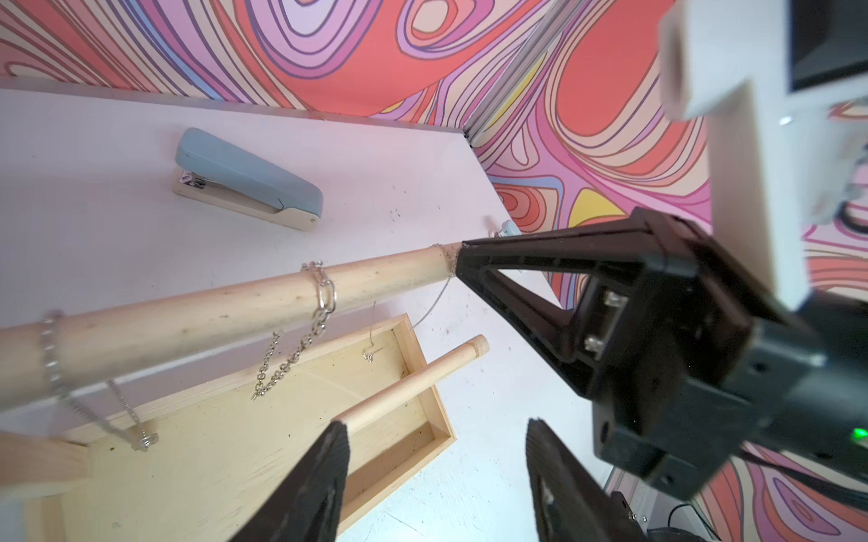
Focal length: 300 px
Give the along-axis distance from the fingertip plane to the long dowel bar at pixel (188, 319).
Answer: The long dowel bar at pixel (188, 319): 10 mm.
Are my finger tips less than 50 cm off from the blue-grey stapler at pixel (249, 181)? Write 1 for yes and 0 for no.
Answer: 1
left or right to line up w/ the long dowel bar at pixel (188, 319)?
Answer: Left, as far as I can tell.
